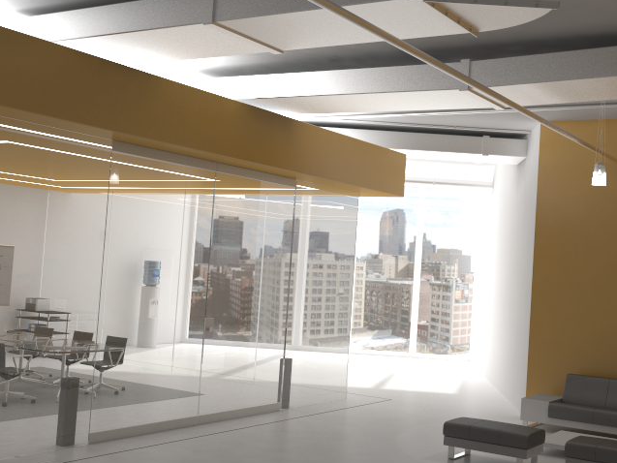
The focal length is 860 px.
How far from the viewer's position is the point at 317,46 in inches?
317

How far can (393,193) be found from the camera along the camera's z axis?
538 inches

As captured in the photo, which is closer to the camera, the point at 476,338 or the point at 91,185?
the point at 91,185

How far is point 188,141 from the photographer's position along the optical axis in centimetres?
978

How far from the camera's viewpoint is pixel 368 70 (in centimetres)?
964

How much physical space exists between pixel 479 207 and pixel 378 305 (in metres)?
3.46

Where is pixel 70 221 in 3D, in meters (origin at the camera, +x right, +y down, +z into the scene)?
(-2.46, -0.11, 9.10)

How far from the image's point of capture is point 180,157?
34.1 feet

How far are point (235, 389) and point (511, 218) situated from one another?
650cm

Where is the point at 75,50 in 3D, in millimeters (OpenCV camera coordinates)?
(-2241, -1742, 8458)

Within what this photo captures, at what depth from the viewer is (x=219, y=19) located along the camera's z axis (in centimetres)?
750

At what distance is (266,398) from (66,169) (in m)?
4.56

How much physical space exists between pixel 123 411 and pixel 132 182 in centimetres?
256

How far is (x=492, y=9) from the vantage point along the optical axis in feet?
21.4

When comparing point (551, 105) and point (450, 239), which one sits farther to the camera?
point (450, 239)

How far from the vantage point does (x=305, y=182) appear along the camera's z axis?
1252 cm

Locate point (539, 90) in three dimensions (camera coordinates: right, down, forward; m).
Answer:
(2.41, -1.47, 8.79)

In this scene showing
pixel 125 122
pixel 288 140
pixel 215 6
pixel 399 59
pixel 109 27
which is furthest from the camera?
pixel 288 140

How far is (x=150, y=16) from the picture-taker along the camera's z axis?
7.98 metres

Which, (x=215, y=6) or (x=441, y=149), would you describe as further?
(x=441, y=149)

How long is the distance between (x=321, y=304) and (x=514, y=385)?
3599 mm

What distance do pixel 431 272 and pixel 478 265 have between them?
1.35m

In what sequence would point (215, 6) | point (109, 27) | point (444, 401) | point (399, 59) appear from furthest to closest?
point (444, 401) > point (399, 59) > point (109, 27) > point (215, 6)
